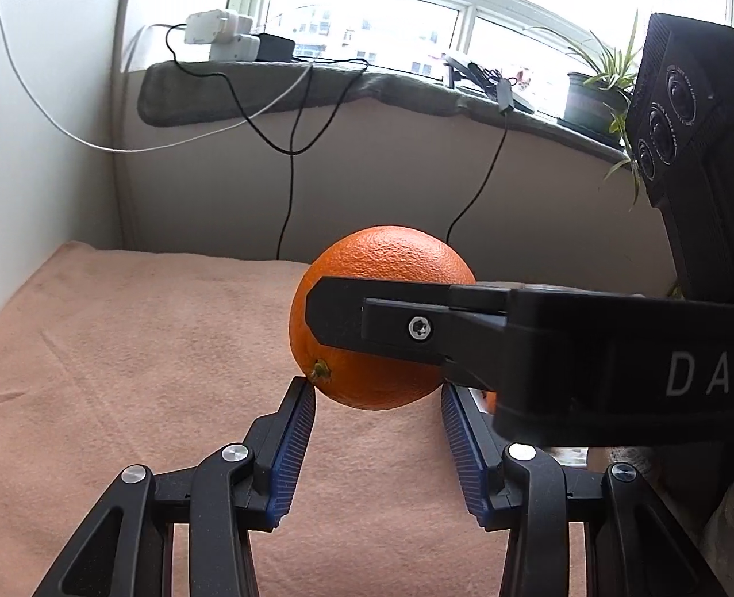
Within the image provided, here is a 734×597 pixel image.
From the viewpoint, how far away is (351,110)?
0.388 m

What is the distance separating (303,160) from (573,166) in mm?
404

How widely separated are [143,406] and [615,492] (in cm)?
24.8

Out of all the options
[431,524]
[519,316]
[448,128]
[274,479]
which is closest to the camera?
[519,316]

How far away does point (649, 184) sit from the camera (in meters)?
0.085

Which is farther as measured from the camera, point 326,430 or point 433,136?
point 433,136

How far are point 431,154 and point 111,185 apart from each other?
18.00 inches

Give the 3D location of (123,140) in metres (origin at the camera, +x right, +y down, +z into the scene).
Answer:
(-0.343, -0.219, 0.372)

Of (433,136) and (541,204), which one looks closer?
(433,136)

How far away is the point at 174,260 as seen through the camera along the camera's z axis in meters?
0.323

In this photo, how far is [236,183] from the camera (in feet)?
1.399

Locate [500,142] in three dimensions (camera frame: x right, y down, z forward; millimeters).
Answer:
(182, -214, 427)

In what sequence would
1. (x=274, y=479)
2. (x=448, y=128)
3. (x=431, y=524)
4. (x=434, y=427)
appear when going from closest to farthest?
(x=274, y=479)
(x=431, y=524)
(x=434, y=427)
(x=448, y=128)

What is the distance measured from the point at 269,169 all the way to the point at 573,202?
1.535 feet

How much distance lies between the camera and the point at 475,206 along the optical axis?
476mm

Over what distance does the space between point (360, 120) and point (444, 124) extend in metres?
0.109

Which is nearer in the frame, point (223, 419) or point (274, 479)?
point (274, 479)

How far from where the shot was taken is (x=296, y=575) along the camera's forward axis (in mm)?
134

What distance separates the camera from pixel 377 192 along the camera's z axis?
453 millimetres

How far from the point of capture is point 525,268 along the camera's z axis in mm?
550

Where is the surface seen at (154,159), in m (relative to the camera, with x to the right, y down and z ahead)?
(-0.294, -0.189, 0.395)

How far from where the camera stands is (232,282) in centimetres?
31.1

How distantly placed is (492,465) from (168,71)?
50.3 cm
